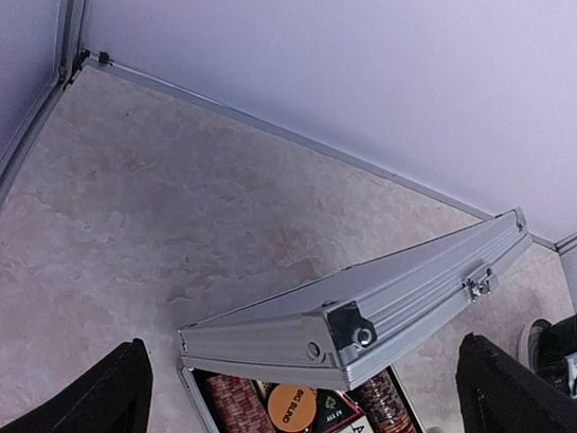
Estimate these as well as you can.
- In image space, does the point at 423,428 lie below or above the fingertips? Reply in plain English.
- In the photo, the point at 423,428 is below the fingertips.
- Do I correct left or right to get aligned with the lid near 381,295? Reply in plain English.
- Right, I think.
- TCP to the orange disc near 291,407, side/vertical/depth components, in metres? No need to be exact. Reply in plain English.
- Looks like 0.01 m left, 0.22 m down and 0.11 m forward.
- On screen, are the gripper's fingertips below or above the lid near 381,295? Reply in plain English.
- In the 2D image, the gripper's fingertips are below the lid near 381,295.
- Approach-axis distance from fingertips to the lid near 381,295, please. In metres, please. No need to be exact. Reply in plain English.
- Something like 0.04 m.
